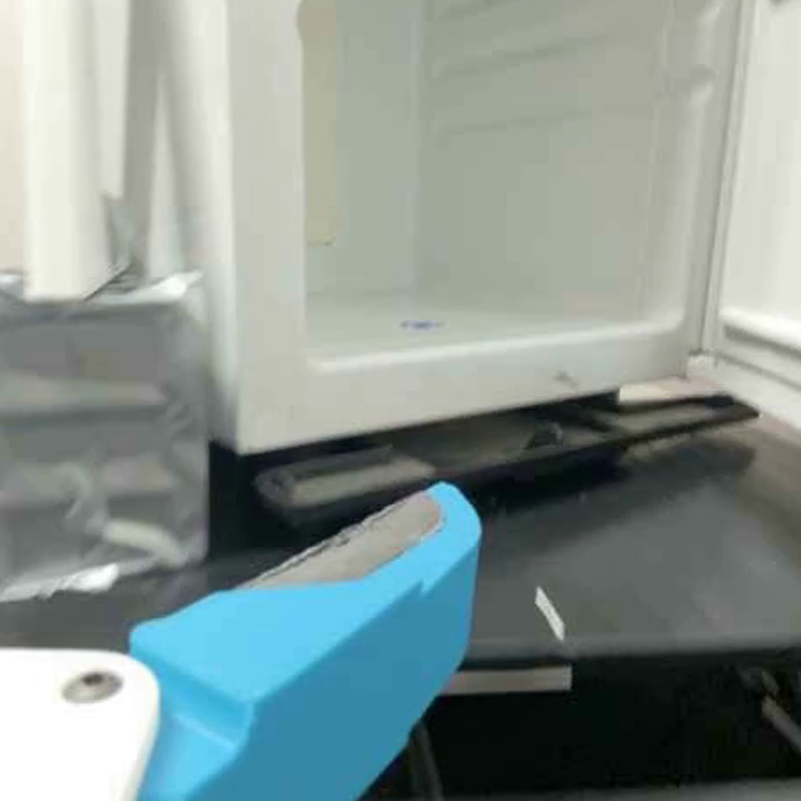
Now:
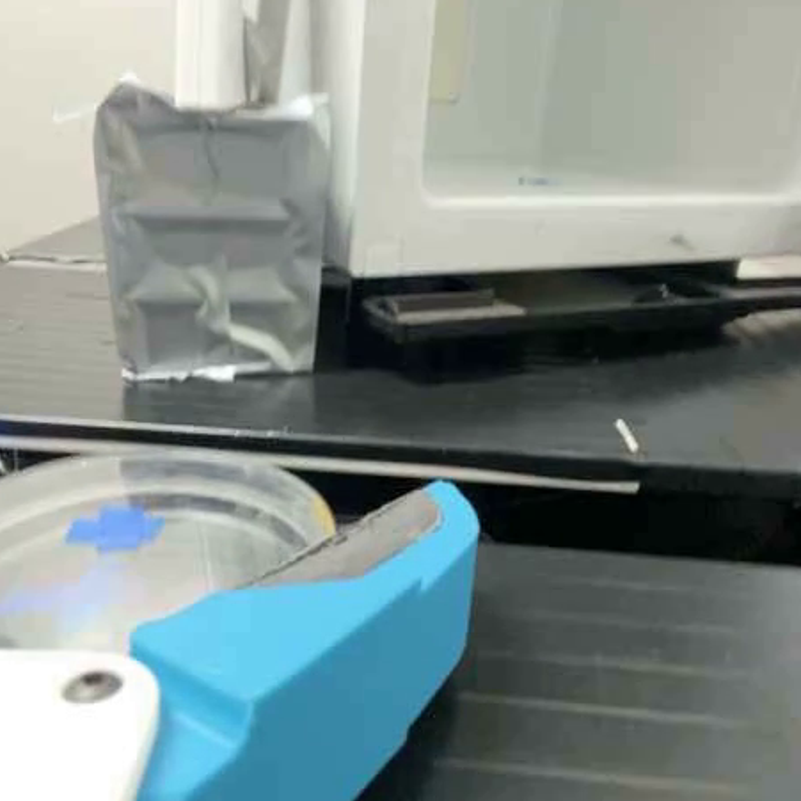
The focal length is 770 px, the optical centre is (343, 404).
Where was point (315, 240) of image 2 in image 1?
[197, 421]
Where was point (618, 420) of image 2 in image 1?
[537, 589]
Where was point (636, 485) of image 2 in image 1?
[568, 674]
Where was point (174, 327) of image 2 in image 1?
[40, 535]
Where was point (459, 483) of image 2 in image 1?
hidden
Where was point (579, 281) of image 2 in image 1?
[473, 422]
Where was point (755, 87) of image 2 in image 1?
[609, 224]
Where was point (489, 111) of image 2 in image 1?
[363, 249]
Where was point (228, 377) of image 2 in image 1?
[105, 585]
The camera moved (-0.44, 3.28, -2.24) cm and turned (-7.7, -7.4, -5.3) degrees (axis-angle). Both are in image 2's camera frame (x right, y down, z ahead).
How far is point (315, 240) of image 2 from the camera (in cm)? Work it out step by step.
Match in image 1: (197, 421)
Lens distortion: small
Without the rotation = (197, 421) rotated by (7.7, 7.4, 5.3) degrees = (301, 309)
Shift in y = 309 - 240 = 69 px
Pixels from centre = 309 - 404 = -95 px
Depth = (focal length · move down - pixels from centre · move ahead) / shift = (770 · 3.28 - (-95) · (-2.24)) / 69 = (2525.6 - 212.8) / 69 = 2312.8 / 69 = 33.5 cm
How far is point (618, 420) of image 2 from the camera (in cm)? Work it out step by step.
Match in image 1: (537, 589)
Lens distortion: small
Without the rotation = (537, 589) rotated by (7.7, 7.4, 5.3) degrees = (627, 509)
Shift in y = 509 - 420 = 89 px
Pixels from centre = 509 - 404 = 105 px
Depth = (focal length · move down - pixels from centre · move ahead) / shift = (770 · 3.28 - 105 · (-2.24)) / 89 = (2525.6 - (-235.2)) / 89 = 2760.8 / 89 = 31.0 cm
